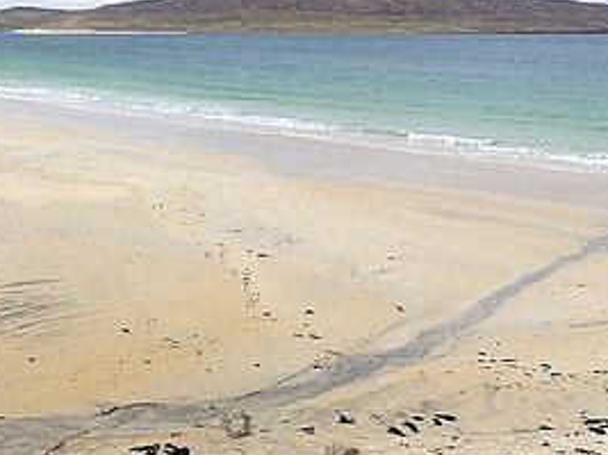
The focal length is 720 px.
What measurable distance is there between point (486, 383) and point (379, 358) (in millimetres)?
1326

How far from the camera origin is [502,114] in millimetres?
42984

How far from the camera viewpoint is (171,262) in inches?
492

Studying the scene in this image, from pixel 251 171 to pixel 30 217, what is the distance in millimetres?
8854

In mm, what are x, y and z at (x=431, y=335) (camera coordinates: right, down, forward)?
(1758, 1564, 10773)

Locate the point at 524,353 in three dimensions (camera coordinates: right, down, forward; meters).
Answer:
(2.90, 1.73, 10.42)

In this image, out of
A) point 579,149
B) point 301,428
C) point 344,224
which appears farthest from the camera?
point 579,149

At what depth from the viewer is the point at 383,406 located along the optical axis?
341 inches

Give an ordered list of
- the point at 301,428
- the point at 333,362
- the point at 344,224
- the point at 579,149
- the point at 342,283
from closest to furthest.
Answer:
the point at 301,428 → the point at 333,362 → the point at 342,283 → the point at 344,224 → the point at 579,149

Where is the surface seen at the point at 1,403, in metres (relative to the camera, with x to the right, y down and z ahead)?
(-3.44, 2.02, 7.64)

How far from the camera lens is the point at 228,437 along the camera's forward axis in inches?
296

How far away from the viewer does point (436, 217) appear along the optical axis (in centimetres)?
1761

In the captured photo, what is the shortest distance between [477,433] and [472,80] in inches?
2520

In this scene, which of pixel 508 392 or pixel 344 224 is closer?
pixel 508 392

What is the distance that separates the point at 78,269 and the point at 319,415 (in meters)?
5.42

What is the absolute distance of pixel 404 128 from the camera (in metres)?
35.3

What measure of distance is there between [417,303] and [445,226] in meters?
5.17

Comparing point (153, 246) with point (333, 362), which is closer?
point (333, 362)

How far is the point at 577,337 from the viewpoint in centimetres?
1109

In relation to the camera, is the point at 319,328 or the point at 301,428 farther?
the point at 319,328

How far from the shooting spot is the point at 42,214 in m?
14.6

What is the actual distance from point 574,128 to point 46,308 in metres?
33.2

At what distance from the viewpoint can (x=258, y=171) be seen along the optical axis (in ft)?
72.8
